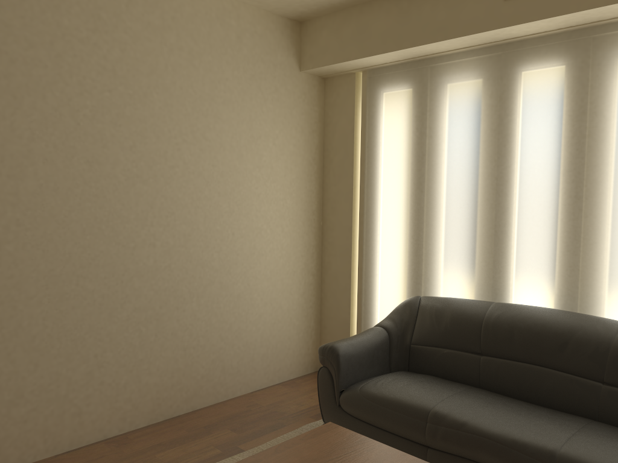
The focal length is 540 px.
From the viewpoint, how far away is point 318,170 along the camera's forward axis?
15.4 ft

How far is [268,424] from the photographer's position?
3.67 m

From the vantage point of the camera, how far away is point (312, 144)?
4.61 metres

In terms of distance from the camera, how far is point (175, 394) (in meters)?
3.76

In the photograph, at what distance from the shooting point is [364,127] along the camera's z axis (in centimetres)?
437

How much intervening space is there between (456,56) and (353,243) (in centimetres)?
168

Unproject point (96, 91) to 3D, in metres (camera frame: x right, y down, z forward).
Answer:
(-1.29, -0.85, 3.25)

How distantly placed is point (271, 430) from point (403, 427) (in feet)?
3.45

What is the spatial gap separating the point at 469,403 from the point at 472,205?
141 cm

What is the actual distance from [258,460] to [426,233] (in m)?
2.28

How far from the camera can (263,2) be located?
13.1 feet

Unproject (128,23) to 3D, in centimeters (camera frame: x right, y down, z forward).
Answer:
(-113, -131, 337)

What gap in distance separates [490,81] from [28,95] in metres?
2.86

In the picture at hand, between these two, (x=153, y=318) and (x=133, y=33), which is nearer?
(x=133, y=33)

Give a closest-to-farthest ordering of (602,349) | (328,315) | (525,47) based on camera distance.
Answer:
(602,349) < (525,47) < (328,315)

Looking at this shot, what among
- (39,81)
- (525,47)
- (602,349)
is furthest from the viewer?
(525,47)

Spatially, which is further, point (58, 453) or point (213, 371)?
point (213, 371)

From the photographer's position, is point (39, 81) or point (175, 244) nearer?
point (39, 81)

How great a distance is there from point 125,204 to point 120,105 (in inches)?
24.6

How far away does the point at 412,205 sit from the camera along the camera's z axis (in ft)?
13.3

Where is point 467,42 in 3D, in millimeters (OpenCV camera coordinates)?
(1047, -1251, 3538)

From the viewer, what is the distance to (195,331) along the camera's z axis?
3.86 meters

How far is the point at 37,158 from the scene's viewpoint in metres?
3.03
